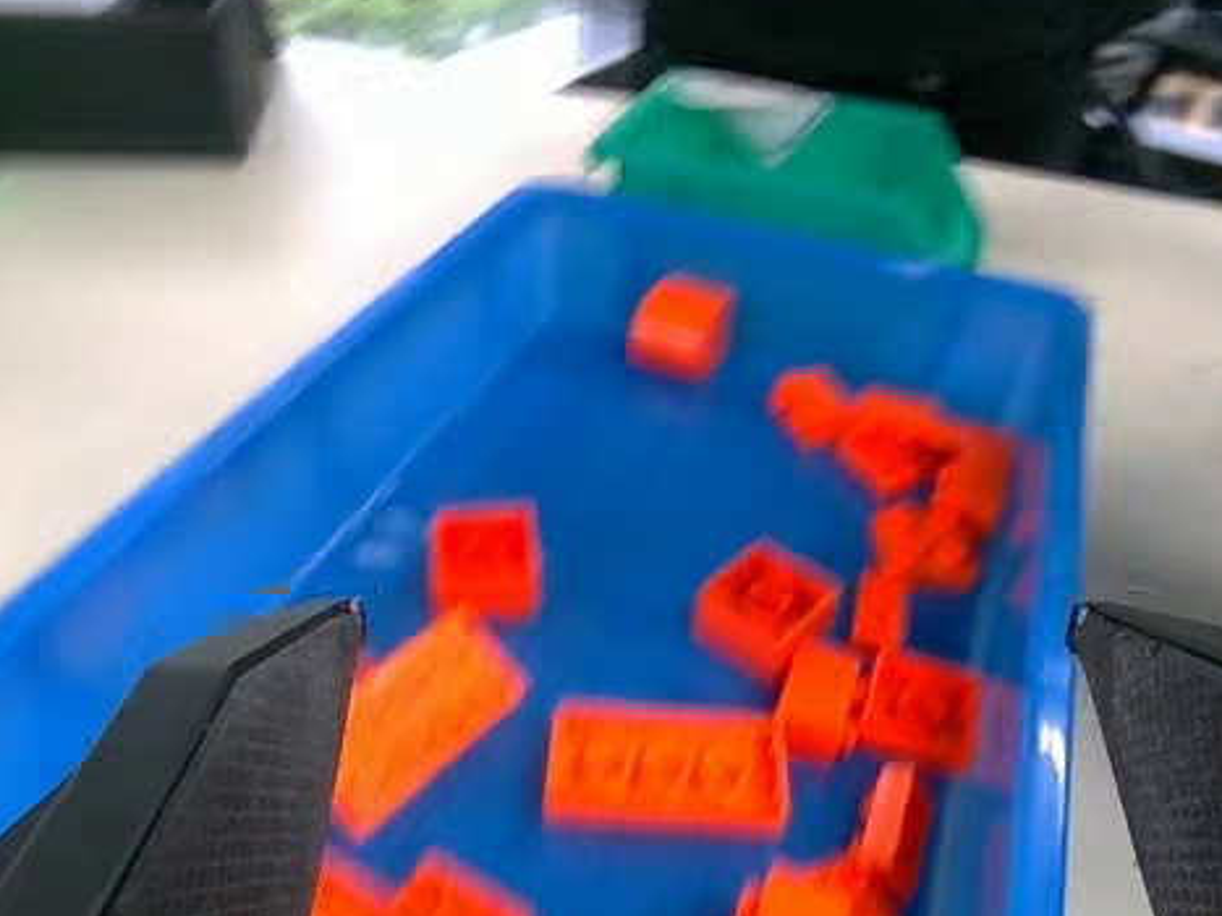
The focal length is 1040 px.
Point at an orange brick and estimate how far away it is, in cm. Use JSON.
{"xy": [634, 768], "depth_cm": 25.7}
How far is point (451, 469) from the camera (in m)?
0.366
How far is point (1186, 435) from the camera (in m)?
0.436
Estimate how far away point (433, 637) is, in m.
0.280
